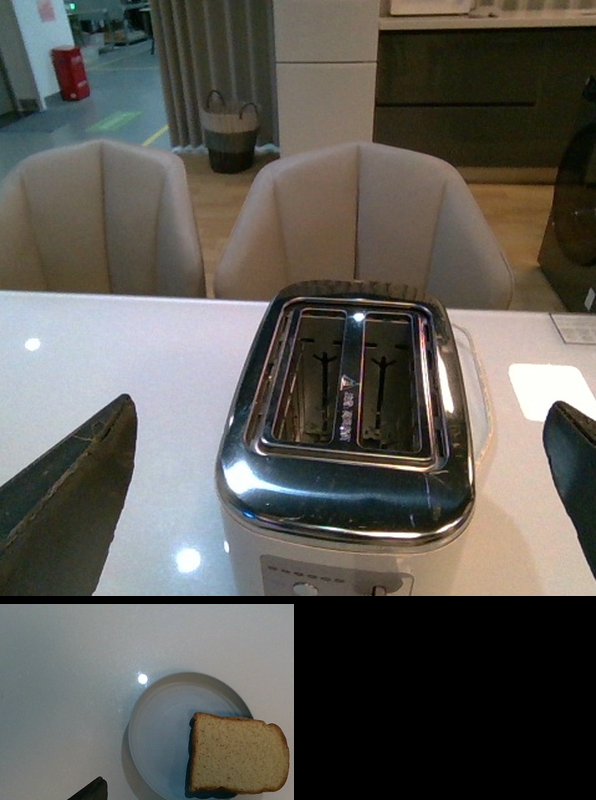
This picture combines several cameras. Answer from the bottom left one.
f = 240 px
Tell the distance of the fingers tips to the plate located at (159, 733). I need it in mm. Just the number.

249

